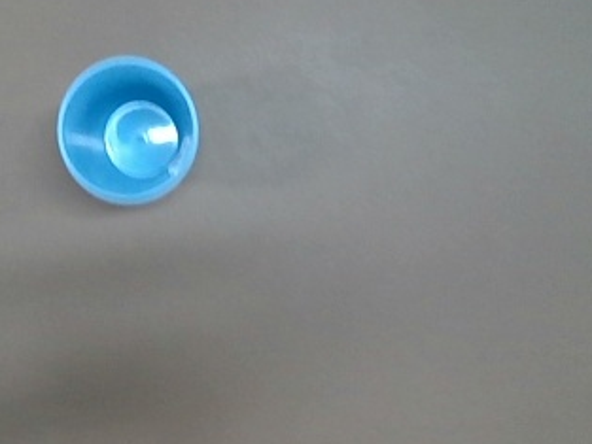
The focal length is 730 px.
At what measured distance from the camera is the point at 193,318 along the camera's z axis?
0.54 meters

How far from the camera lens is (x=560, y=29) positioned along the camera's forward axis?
0.56 metres

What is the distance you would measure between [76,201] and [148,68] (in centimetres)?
14.1

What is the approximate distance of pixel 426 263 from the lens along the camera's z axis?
558 mm

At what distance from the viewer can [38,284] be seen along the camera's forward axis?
1.719ft

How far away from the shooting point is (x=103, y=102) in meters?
0.48

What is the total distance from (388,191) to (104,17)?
9.39 inches

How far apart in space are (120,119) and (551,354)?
14.33 inches

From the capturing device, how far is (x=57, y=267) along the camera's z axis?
20.68 inches

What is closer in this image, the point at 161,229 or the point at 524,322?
the point at 161,229

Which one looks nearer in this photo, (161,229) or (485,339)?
(161,229)

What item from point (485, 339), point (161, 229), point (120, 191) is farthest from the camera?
point (485, 339)

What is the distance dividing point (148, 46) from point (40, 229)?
15.4 centimetres

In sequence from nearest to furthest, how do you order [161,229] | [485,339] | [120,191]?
[120,191]
[161,229]
[485,339]

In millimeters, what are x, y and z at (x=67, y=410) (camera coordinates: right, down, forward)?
(-174, 144, 533)

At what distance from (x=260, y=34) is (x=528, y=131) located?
20.4 cm

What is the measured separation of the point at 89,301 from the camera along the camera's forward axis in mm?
530

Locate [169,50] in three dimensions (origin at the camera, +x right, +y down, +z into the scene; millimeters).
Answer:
(-91, -122, 525)

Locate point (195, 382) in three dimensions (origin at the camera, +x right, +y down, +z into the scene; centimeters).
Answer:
(-7.6, 12.2, 54.4)

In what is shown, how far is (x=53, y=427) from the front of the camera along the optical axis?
0.53m

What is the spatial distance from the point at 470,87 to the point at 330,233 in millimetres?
142

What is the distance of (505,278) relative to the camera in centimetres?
56.6
